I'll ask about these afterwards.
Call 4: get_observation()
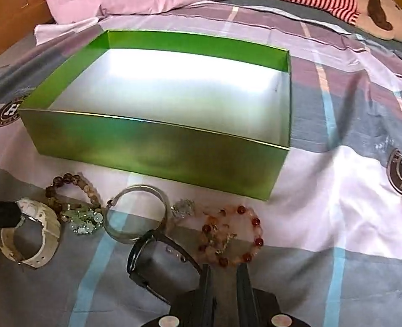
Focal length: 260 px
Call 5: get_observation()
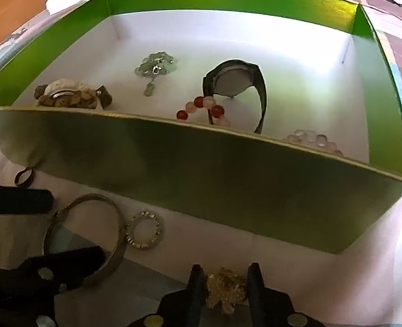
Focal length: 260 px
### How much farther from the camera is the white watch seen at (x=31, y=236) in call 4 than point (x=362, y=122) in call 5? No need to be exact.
8 cm

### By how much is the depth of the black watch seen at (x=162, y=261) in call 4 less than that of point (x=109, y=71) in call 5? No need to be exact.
5 cm

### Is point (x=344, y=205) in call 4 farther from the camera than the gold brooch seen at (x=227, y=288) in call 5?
yes

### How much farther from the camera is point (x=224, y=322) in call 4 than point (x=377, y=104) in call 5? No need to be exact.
6 cm

